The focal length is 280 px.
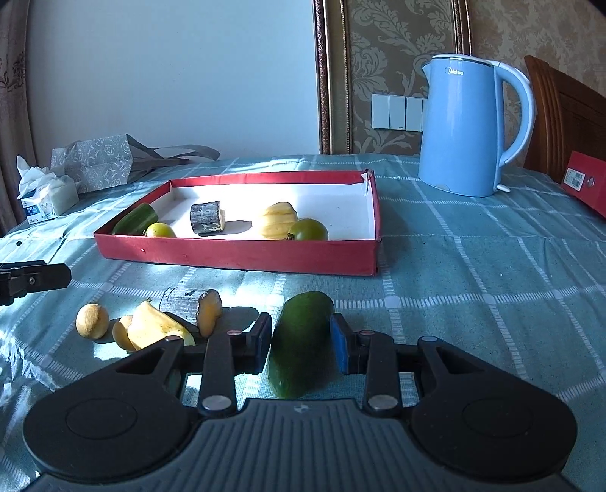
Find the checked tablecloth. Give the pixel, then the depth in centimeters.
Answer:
[473,273], 22.9 centimeters

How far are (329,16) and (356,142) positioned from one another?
0.339m

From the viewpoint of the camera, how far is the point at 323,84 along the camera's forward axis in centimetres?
59.2

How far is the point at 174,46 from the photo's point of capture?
0.610 metres

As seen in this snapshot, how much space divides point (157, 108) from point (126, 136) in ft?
0.993

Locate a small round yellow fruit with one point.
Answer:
[91, 321]

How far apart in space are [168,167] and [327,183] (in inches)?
18.60

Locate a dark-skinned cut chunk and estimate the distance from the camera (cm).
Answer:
(189,307), 17.2 cm

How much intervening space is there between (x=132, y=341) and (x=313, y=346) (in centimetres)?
11.5

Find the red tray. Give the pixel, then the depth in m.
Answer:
[242,257], 0.242 m

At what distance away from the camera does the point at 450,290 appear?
0.212m

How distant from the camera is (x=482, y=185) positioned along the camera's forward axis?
0.384 metres

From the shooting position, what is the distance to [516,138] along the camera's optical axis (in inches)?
12.90

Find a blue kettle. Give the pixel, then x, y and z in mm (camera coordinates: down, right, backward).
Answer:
[470,125], at (-196, 263, -350)

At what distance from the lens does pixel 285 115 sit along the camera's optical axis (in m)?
0.687

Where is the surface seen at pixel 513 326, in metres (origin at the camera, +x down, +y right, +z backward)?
(0.058, 0.164, -0.168)

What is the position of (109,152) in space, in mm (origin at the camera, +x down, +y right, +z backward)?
(-226, -435, -511)

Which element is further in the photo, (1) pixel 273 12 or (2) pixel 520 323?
(1) pixel 273 12

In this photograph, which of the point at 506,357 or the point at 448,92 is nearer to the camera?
the point at 506,357

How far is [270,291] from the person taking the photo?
0.227 meters

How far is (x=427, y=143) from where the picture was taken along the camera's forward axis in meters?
0.422

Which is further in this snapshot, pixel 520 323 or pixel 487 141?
pixel 487 141
